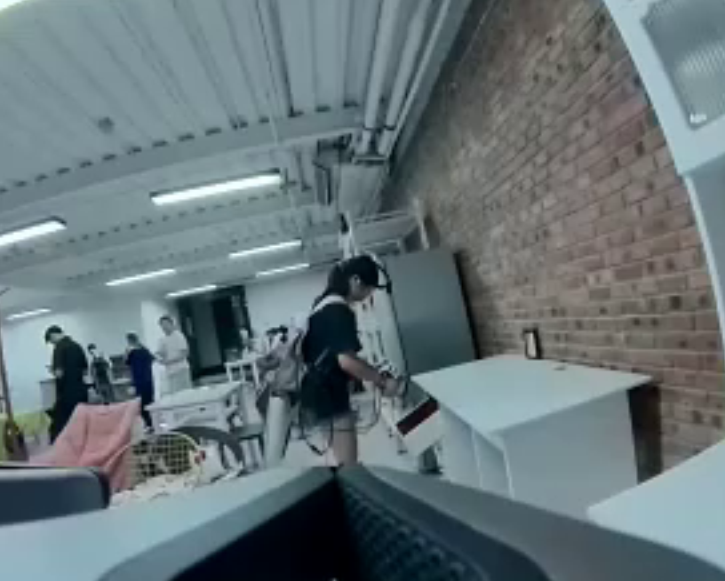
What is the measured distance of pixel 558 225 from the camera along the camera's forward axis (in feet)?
5.087

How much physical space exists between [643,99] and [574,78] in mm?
329

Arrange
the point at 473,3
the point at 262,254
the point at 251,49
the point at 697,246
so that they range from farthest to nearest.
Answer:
1. the point at 262,254
2. the point at 251,49
3. the point at 473,3
4. the point at 697,246

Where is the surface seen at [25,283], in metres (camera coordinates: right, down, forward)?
(-3.632, -0.040, 3.540)

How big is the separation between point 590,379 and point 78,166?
160.26 inches

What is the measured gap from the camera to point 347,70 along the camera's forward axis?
9.066 feet

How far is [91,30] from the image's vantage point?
5.677 ft

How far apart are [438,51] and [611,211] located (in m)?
1.566

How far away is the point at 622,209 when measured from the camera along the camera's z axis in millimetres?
1172

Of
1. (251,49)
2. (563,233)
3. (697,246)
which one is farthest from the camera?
(251,49)

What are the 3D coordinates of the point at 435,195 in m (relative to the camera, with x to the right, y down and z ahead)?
(0.568, -0.725, 3.025)

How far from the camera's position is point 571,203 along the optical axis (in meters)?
1.434

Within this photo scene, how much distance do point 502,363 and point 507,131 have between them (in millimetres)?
1158

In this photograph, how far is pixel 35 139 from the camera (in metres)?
2.492

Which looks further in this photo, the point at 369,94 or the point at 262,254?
the point at 262,254

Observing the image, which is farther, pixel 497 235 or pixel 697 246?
pixel 497 235

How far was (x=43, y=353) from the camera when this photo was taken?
143.46 inches

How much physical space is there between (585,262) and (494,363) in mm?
863

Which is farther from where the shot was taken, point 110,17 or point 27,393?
point 27,393

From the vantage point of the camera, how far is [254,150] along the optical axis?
328.0cm

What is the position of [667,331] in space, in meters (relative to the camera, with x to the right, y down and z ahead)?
(0.930, 0.132, 1.073)

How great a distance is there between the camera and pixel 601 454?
1.119 m

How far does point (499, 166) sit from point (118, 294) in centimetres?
391.6
